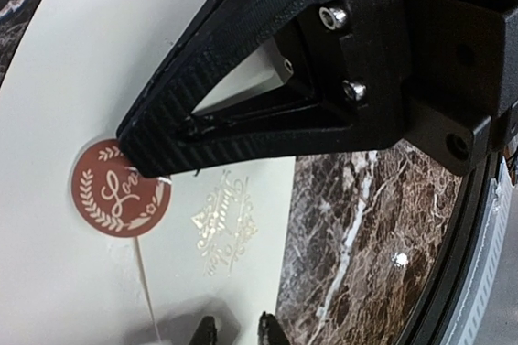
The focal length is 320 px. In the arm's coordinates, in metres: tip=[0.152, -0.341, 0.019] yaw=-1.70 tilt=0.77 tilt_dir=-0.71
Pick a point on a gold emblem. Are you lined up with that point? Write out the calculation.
Gold emblem: pixel (225, 224)
Where the gripper would land if lowered straight down: (226, 321)
Gap right in the image ≈ 0.001 m
Gap up in the image ≈ 0.034 m
Image right, in the arm's axes = (cos(yaw), sin(yaw)) = (cos(-1.70), sin(-1.70)) = (-0.129, -0.992)
Image up, in the arm's axes = (-sin(yaw), cos(yaw)) = (0.992, -0.129)
Move = gap right × image right + gap up × image up = 0.001 × (-0.129, -0.992) + 0.034 × (0.992, -0.129) = (0.034, -0.005) m
Target = tip + move = (0.152, -0.341) + (0.034, -0.005) = (0.186, -0.346) m
Distance to move = √(0.034² + (-0.005)²) = 0.034 m
Lined up (within 0.02 m)? 0.034 ≥ 0.02, so no
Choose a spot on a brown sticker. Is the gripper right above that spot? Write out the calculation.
Brown sticker: pixel (122, 203)
Where the gripper would land if lowered straight down: (226, 321)
Gap right in the image ≈ -0.036 m
Gap up in the image ≈ 0.041 m
Image right, in the arm's axes = (cos(yaw), sin(yaw)) = (cos(-1.70), sin(-1.70)) = (-0.129, -0.992)
Image up, in the arm's axes = (-sin(yaw), cos(yaw)) = (0.992, -0.129)
Move = gap right × image right + gap up × image up = -0.036 × (-0.129, -0.992) + 0.041 × (0.992, -0.129) = (0.045, 0.030) m
Target = tip + move = (0.152, -0.341) + (0.045, 0.030) = (0.197, -0.311) m
Distance to move = √(0.045² + 0.030²) = 0.054 m
Lined up (within 0.02 m)? 0.054 ≥ 0.02, so no
